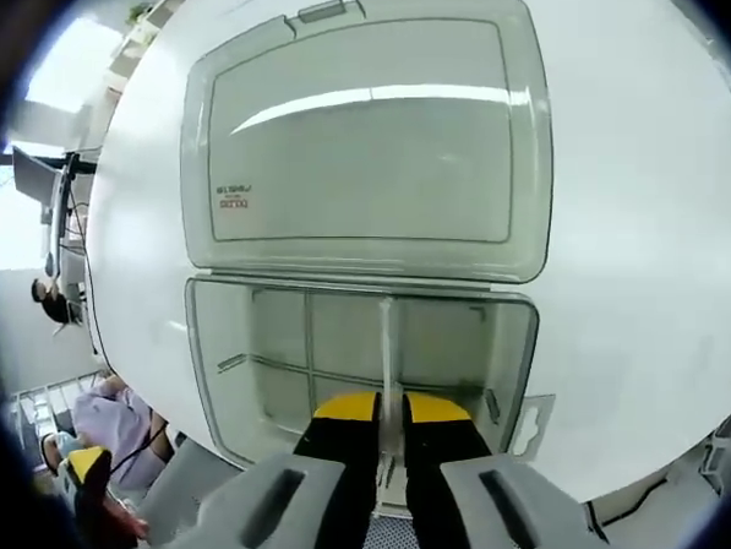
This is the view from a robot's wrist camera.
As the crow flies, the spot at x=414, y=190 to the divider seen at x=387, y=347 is 82 mm.
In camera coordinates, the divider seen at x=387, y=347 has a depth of 133 mm.
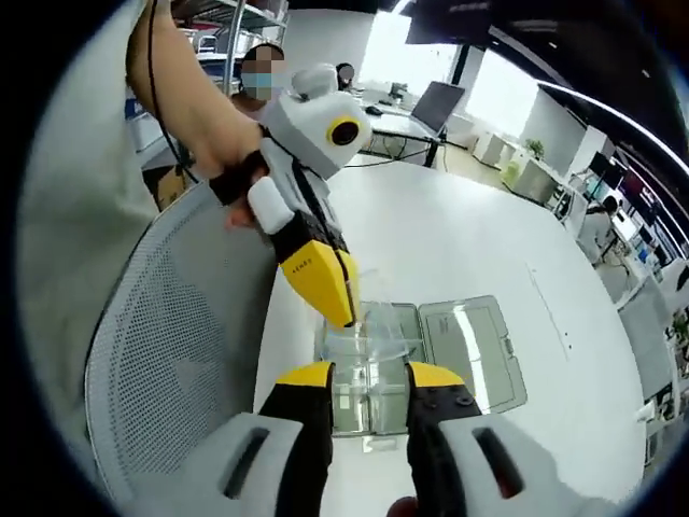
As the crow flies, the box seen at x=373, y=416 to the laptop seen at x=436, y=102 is 1034 mm.
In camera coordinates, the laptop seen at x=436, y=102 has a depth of 738 mm.
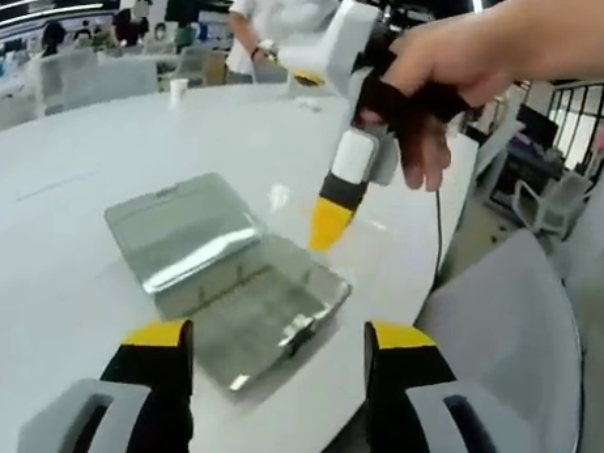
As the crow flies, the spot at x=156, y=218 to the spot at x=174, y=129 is 487 mm.
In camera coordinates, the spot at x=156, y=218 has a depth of 282 mm.
